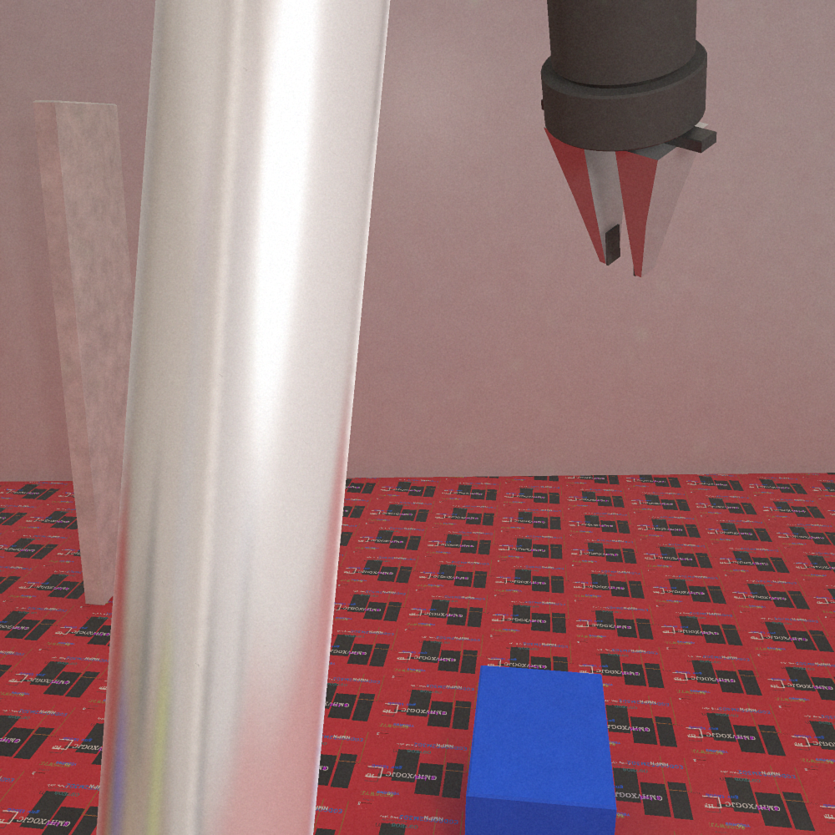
Please report the distance between the lens and the surface at <469, 654>. Give it in feet.
Answer: 7.3 feet
Please report the distance between the lens and the surface at <316, 778>. Give it in feet.
Answer: 0.6 feet
Please report the distance between the lens and the surface at <257, 349>. Give it in feet.
Answer: 0.5 feet
Please report the distance between the lens and the surface at <559, 598>. Give it in feet.
Answer: 8.2 feet
Please report the distance between the lens and the surface at <48, 560>. Give it in feet.
Answer: 8.8 feet
Please report the distance between the lens and the surface at <545, 179>. Give it in feet.
Answer: 10.1 feet
Distance of the surface at <213, 754> from camera < 0.4 feet? (Y/N)
Answer: N
